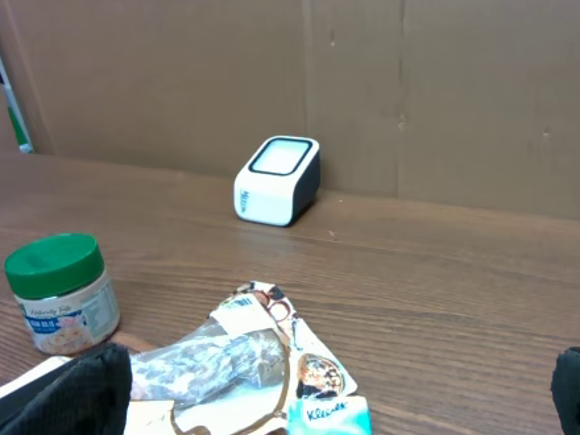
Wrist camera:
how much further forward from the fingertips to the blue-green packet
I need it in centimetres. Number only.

11.3

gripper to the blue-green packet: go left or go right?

left

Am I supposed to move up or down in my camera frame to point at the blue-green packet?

down

